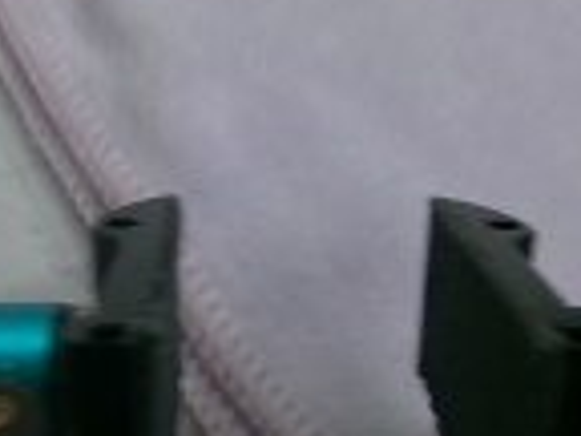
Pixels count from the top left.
**Question:** Estimate the distance from the camera to the surface at (227, 14). Give it in mm. Reply in plain English.
**Answer:** The surface at (227, 14) sits about 159 mm away.

**Question:** Estimate the distance from the camera to the surface at (227, 304). Give it in mm. Reply in plain English.
**Answer:** The surface at (227, 304) sits about 116 mm away.

**Question:** Estimate the distance from the camera to the surface at (320, 135). Give it in mm. Reply in plain English.
**Answer:** The surface at (320, 135) sits about 150 mm away.

**Question:** Estimate the distance from the camera to the surface at (10, 421). Give it in mm. Reply in plain English.
**Answer:** The surface at (10, 421) sits about 66 mm away.

**Question:** Estimate the distance from the camera to the surface at (50, 86). Give it in mm. Reply in plain English.
**Answer:** The surface at (50, 86) sits about 137 mm away.

**Question:** Estimate the distance from the camera to the surface at (272, 397). Give it in mm. Reply in plain English.
**Answer:** The surface at (272, 397) sits about 107 mm away.

**Question:** Give me the depth of the surface at (203, 167). Give it in mm. Reply in plain English.
**Answer:** Approximately 138 mm.

